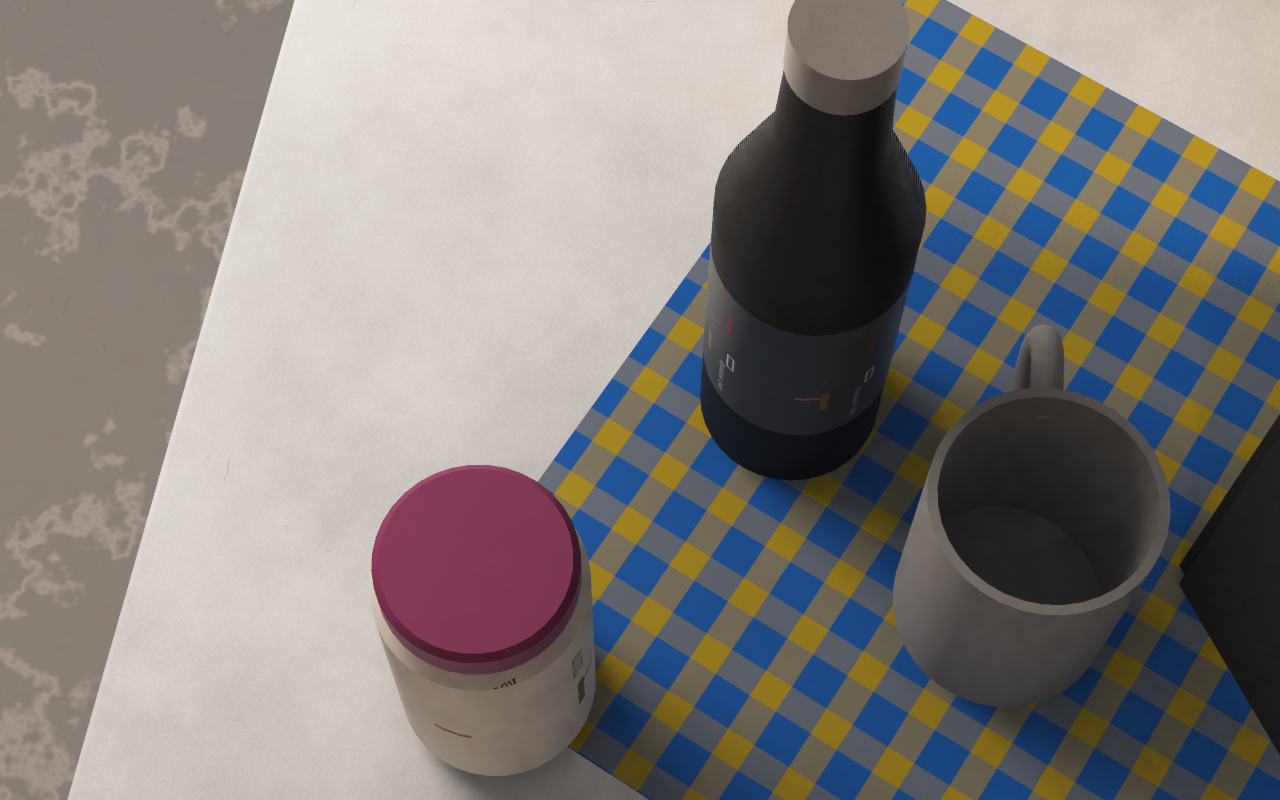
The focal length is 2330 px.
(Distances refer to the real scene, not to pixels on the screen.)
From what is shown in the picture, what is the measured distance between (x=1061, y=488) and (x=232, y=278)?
0.949 feet

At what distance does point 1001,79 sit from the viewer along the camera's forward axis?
83.2cm

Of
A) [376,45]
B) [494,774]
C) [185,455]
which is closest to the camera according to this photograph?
[494,774]

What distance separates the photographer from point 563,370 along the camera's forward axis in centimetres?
78.7

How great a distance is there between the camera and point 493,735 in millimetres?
681

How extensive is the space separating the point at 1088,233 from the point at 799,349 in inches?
6.98

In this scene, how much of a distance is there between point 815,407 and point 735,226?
0.09 meters

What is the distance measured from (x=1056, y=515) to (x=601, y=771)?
16.9 centimetres

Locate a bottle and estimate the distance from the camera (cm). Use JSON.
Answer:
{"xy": [813, 249], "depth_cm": 63.0}

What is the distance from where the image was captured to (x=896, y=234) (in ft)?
2.09

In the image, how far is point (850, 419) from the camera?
0.73m

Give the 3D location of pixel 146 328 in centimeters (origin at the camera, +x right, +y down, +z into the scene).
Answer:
(-34.1, -4.9, 161.0)

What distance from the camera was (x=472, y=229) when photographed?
808 millimetres

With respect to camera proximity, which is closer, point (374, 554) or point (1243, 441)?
point (374, 554)

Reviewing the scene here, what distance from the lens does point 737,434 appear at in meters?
0.75

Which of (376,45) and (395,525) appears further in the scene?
(376,45)

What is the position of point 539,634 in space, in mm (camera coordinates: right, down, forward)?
(-27, 63, 624)

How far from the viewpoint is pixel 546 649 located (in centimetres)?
63.9
